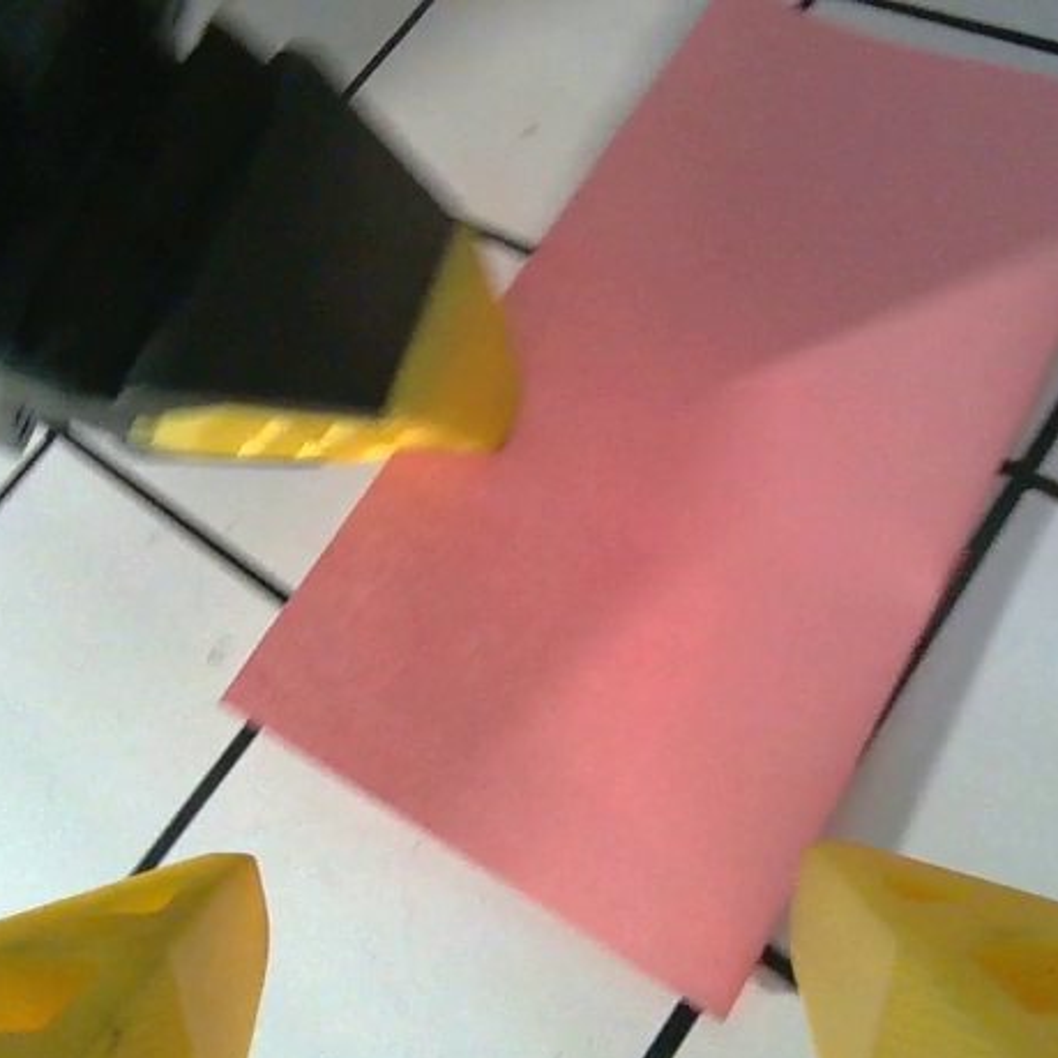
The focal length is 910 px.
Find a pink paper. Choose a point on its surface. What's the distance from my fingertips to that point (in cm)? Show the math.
Where the fingertips would meet: at (524, 898), depth ≈ 9.3 cm
Pink paper: at (605, 646), depth ≈ 17.8 cm
Ahead = object depth - fingertip depth = 17.8 - 9.3 = 8.5 cm
Right of the fingertips ≈ 1.8 cm
Down from the fingertips ≈ -1.8 cm
Total distance = √(ahead² + right² + down²) = √(8.5² + 1.8² + (-1.8)²) = 8.9 cm
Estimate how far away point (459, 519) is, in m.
0.193
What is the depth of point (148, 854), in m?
0.186
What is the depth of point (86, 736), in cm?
19.9
